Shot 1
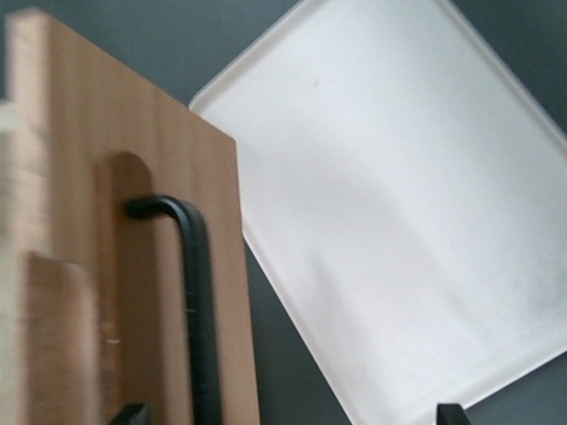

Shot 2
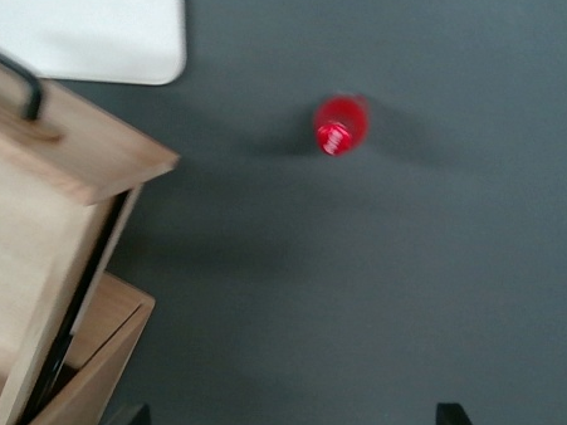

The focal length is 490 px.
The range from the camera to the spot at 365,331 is 26.6 inches.
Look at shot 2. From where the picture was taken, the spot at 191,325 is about 28.0 inches away.
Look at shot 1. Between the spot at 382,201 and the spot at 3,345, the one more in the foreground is the spot at 3,345.
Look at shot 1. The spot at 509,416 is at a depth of 14.3 inches.
